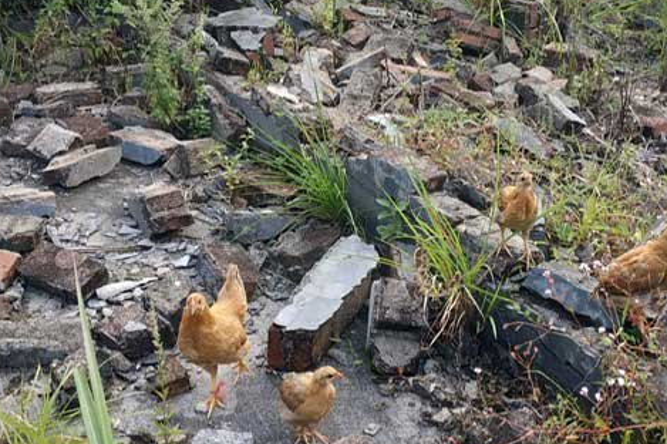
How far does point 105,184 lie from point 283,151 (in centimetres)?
95

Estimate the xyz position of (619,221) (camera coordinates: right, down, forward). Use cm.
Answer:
(125, 0, 440)

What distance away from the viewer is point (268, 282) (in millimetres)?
4451

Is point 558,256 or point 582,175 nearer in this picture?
point 558,256

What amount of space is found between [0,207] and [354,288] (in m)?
1.73

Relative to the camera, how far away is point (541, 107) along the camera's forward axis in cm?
546

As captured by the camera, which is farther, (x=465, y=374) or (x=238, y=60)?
(x=238, y=60)

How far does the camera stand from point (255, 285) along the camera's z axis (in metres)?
4.31

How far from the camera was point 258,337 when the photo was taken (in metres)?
4.13

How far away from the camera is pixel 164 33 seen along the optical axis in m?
5.46

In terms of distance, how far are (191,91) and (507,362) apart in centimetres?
257

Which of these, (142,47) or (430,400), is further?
(142,47)

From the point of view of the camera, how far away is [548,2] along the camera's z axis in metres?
6.39

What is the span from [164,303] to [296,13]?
2.90 meters

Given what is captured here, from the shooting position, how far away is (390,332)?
3.98 meters

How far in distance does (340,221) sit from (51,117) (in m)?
1.90

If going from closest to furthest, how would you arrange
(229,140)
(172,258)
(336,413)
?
(336,413)
(172,258)
(229,140)

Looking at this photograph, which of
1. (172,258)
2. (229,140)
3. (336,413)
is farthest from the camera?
(229,140)

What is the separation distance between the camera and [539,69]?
608 cm

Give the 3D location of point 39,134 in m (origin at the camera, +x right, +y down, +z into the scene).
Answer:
(-1.53, -0.45, 5.15)

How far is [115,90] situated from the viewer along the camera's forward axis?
5.80 m

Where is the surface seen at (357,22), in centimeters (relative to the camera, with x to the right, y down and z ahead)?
(15, -128, 639)

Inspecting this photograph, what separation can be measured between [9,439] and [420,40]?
393 centimetres
